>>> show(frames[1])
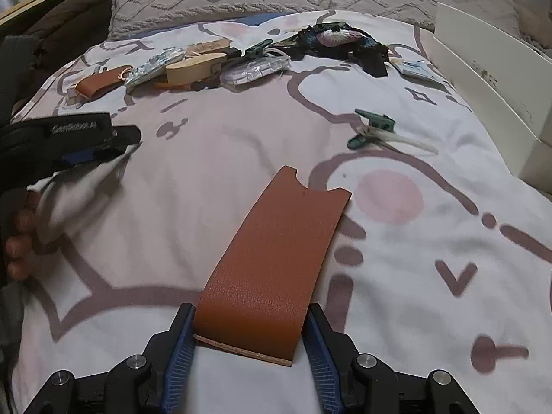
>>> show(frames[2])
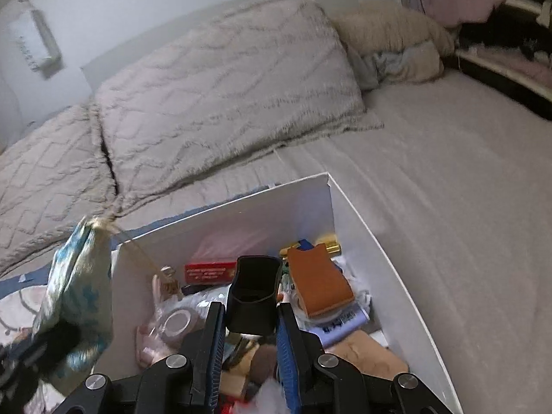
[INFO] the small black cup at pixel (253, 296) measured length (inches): 1.4
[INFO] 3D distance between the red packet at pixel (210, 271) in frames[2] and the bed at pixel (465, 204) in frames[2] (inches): 15.1
